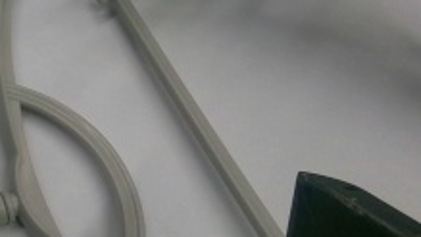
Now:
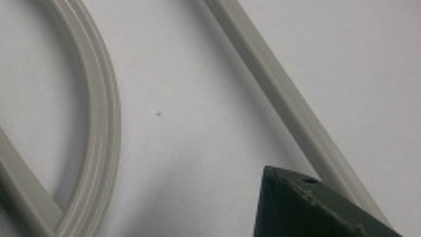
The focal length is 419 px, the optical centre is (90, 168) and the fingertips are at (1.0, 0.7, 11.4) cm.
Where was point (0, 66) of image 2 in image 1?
[66, 203]
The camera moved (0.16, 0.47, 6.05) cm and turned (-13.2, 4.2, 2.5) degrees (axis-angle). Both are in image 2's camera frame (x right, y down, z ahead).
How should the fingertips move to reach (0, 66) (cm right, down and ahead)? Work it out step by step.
Same point in image 1: (66, 203)
Lens distortion: small
Corrected for the turn = (66, 203) rotated by (13.2, -4.2, -2.5) degrees = (34, 108)
Disparity in y = 108 - 66 = 42 px
Pixels from centre = 108 - 168 = -60 px
Depth = (focal length * move down - pixels from centre * move ahead) / disparity = (419 * 0.47 - (-60) * 6.05) / 42 = (196.93 - (-363)) / 42 = 559.93 / 42 = 13.3 cm
Right of the camera = (x - centre x) * depth / focal length = (0 - 90) * 13.3 / 419 = -2.9 cm
Down from the camera = (y - centre y) * depth / focal length = (66 - 168) * 13.3 / 419 = -3.2 cm
Offset = (right, down, depth) - fingertips = (-2.9, -3.2, 13.3) - (1.0, 0.7, 11.4) = (-3.9, -3.9, 1.9) cm
If I closed now, would that point be between the fingertips? no
